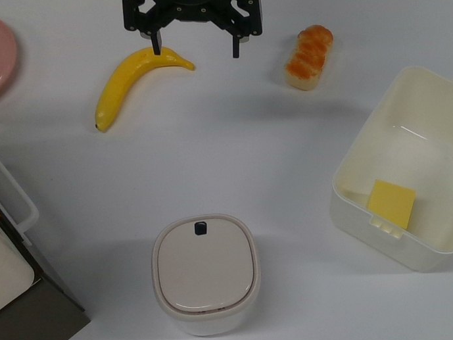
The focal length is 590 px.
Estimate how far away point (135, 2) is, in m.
0.614
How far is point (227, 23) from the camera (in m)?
0.637
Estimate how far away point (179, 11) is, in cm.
61.5
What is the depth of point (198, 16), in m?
0.632
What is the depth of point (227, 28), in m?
0.649
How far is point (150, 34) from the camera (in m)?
0.662
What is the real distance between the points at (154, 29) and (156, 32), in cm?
2.5
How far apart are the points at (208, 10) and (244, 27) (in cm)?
5.6
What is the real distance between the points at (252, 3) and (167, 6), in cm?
9.0
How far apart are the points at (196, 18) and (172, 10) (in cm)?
3.2
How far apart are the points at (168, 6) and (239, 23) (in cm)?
8.3
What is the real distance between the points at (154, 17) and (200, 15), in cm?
5.4
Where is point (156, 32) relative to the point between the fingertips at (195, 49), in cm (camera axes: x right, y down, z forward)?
-4.2, -1.4, -2.5
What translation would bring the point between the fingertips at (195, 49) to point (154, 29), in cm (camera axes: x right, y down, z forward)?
-3.9, -1.2, -5.0
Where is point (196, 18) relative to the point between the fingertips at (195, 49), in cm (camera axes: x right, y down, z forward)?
1.0, -1.9, -6.4
